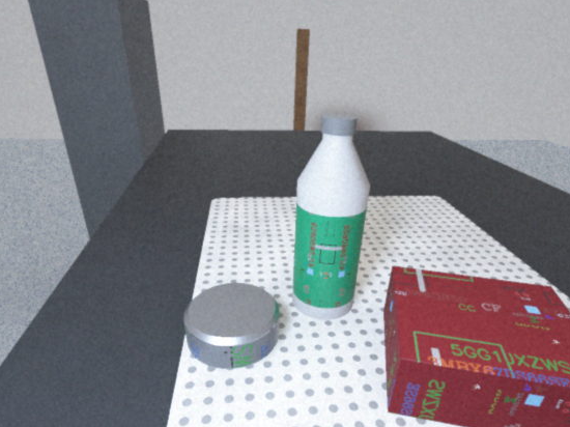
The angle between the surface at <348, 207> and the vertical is 0 deg.
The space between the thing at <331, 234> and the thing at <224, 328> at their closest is 31 millimeters.
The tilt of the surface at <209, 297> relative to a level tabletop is 0 deg.
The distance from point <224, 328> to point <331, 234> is 122 millimeters.
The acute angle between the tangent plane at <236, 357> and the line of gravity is 0 deg.
